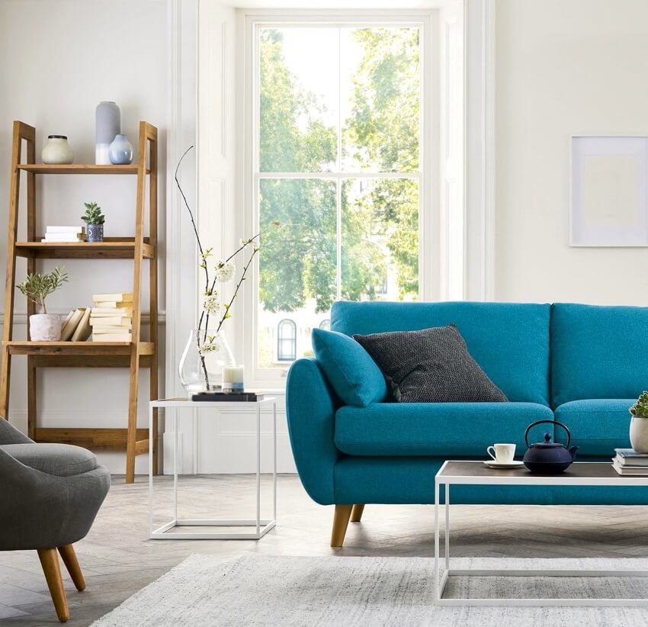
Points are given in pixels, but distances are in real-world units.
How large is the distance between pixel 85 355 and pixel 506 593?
3.39 meters

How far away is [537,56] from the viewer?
5.32 metres

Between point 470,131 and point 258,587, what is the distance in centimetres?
341

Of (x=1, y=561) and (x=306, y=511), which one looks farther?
(x=306, y=511)

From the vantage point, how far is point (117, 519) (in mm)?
3908

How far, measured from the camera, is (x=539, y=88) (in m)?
5.32

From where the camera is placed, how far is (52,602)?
8.13ft

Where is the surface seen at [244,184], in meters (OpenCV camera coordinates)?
(-0.51, -0.82, 5.77)

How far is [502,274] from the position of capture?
5316 millimetres

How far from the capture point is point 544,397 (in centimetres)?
386

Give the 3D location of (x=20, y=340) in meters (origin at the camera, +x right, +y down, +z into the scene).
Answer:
(-1.79, 0.16, 5.38)

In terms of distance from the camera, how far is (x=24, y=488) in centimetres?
228

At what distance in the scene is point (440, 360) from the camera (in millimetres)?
3592

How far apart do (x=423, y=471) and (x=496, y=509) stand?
0.97 m

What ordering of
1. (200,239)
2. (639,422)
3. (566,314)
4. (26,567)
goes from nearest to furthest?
(639,422), (26,567), (566,314), (200,239)

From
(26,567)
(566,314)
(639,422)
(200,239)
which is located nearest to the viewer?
(639,422)

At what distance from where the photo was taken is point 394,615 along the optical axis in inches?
92.2

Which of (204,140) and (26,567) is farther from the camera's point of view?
(204,140)

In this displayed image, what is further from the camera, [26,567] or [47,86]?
[47,86]

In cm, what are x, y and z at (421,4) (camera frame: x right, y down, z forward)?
(60, -190, 561)

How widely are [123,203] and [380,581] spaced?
338cm

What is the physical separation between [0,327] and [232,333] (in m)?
1.38

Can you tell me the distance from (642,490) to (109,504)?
2.41m
